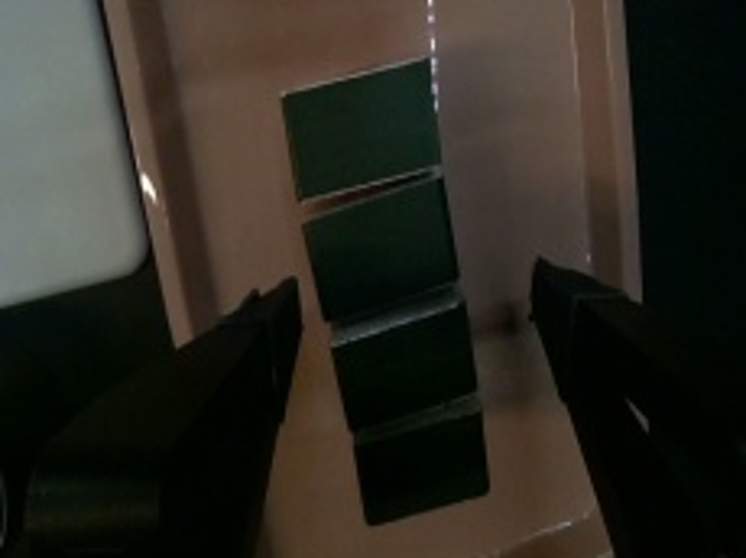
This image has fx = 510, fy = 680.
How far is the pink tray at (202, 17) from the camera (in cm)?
16.8
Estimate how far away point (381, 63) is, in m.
0.166
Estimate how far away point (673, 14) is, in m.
0.173
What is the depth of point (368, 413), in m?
0.128
